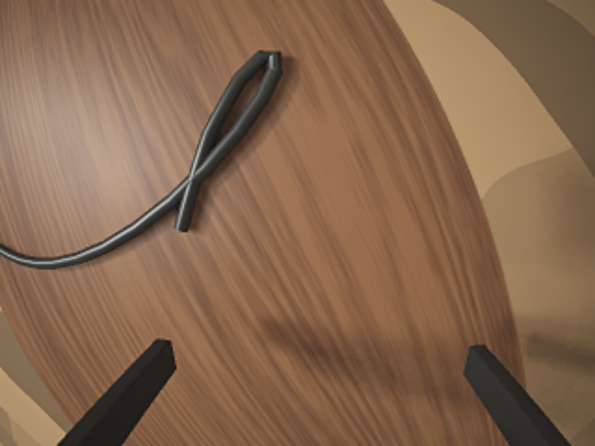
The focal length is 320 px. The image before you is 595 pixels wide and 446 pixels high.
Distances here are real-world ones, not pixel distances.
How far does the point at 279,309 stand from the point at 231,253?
2.9 centimetres

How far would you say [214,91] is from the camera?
115 mm

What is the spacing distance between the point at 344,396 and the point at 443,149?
11.2cm

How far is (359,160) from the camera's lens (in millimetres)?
114

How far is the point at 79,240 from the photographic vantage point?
129mm

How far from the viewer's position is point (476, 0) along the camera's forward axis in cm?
10.0

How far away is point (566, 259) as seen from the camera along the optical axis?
11.0 centimetres

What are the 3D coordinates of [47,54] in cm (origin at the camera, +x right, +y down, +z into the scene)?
(-13.4, -9.1, 11.9)

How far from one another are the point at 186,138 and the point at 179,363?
0.099 m

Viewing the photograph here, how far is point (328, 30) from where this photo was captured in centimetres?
10.8

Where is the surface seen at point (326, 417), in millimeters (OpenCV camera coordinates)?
(12, 90, 130)

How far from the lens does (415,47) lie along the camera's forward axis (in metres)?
0.106

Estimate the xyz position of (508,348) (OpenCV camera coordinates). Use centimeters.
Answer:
(9.7, 5.7, 11.8)

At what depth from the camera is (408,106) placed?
4.31 inches

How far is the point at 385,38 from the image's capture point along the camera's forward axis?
4.19 inches
